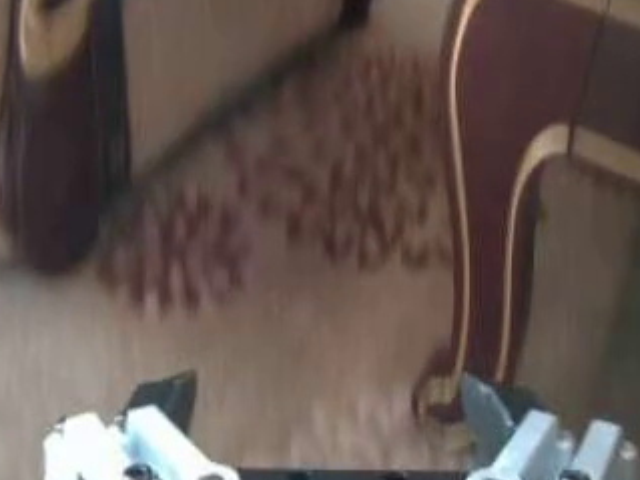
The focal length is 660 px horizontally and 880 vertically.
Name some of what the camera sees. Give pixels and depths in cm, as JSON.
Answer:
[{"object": "curved table leg", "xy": [494, 193], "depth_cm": 64.9}]

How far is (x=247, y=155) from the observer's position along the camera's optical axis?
100.9 cm

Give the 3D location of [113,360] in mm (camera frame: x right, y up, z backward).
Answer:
(-227, -97, -713)

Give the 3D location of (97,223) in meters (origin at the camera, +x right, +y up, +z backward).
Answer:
(-0.286, 0.017, -0.824)

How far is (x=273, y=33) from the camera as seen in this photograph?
3.496 feet

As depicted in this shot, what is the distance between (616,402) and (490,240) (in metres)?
0.240

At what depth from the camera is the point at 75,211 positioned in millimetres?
781

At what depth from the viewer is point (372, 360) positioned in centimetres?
76.5

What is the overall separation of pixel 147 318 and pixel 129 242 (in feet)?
0.375

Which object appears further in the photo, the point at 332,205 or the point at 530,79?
the point at 332,205

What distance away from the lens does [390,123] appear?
1.144 meters

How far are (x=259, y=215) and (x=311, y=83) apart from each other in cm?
32.6

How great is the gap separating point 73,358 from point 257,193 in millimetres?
334

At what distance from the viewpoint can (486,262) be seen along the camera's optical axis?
2.234 ft

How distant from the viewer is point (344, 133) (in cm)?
109.8

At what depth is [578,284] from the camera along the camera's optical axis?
2.973 ft

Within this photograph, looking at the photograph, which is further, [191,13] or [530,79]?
[191,13]

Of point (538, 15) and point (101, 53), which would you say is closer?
point (538, 15)
